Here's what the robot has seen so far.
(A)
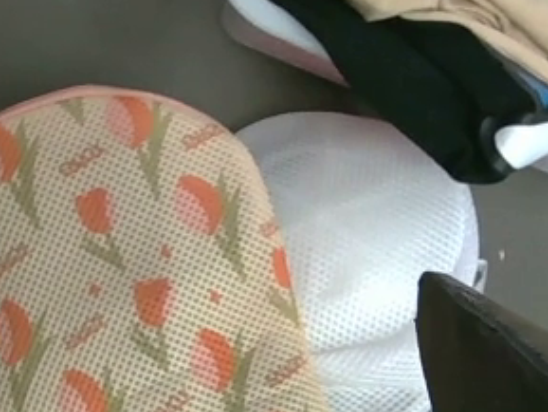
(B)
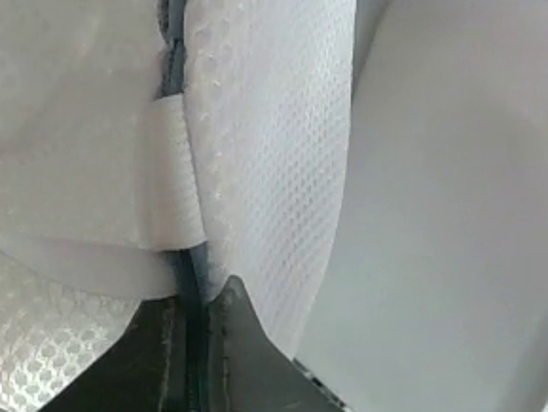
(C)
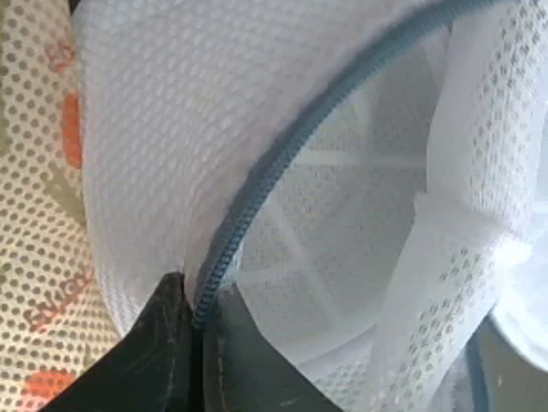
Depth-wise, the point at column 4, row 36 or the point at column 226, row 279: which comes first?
The point at column 226, row 279, by the look of it.
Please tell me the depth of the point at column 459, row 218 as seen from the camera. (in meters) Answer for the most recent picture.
The depth is 0.187 m.
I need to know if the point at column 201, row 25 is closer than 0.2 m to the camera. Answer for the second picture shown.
yes
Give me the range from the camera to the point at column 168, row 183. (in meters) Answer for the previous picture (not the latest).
Approximately 0.124 m.
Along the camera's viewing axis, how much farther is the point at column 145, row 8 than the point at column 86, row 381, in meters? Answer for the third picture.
The point at column 145, row 8 is 0.083 m farther back.
